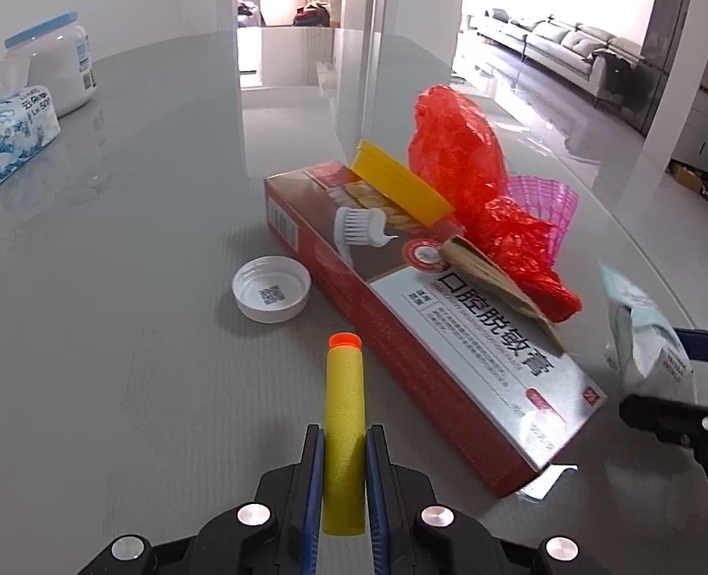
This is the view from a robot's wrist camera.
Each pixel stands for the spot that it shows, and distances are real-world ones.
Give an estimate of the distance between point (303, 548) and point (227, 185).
Straight line: 28.3 centimeters.
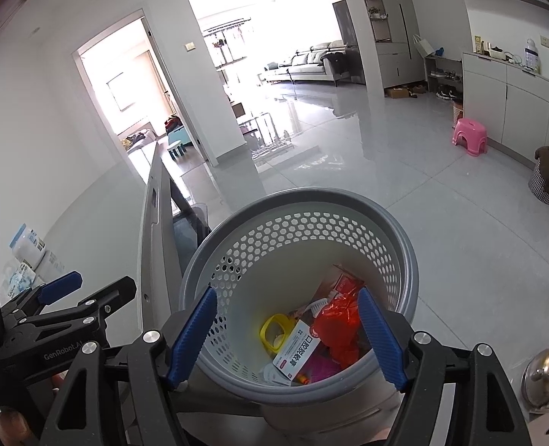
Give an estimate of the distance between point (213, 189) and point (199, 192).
Straight line: 17.7 centimeters.
